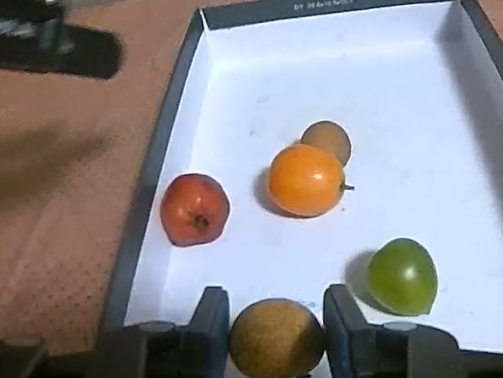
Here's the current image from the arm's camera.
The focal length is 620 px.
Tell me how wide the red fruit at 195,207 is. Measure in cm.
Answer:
3.0 cm.
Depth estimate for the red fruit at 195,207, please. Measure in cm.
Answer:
26.2 cm.
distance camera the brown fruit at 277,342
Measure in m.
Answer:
0.126 m.
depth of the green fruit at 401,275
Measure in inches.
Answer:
8.6 in.
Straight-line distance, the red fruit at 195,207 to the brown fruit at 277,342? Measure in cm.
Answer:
14.1 cm.
